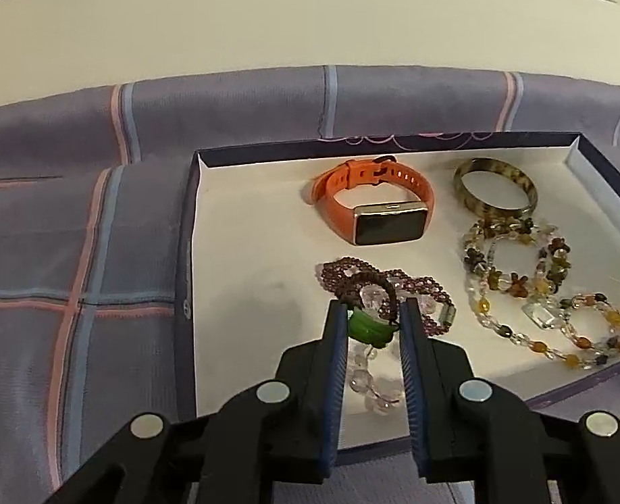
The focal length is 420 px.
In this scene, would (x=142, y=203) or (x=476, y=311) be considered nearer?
(x=476, y=311)

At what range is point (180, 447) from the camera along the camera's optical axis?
0.074 meters

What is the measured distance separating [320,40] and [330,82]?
3.5 centimetres

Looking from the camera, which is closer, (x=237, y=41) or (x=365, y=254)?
(x=365, y=254)

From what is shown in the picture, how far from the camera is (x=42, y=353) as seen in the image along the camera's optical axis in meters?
0.177

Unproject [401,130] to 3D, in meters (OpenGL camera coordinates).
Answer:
(0.076, 0.101, -0.330)

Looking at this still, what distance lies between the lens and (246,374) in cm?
18.1

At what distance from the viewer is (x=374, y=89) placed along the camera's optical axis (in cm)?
31.0

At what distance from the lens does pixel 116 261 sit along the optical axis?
0.731 ft

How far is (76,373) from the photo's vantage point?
173 mm

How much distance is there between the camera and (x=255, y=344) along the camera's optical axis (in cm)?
19.2

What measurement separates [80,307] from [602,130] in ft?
1.623

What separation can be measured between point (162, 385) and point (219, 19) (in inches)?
9.90

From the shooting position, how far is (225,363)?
18.4 cm

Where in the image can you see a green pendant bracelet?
(371, 330)

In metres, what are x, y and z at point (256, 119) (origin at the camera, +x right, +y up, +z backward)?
(-0.043, 0.101, -0.310)

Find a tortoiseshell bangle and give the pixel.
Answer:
(496, 188)

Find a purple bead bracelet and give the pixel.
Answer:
[342,268]

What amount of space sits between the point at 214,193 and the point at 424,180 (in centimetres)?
13.2

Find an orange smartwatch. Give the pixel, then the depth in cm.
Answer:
(377, 208), 22.0 cm

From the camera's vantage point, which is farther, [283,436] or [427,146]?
[427,146]

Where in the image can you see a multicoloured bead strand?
(543, 286)
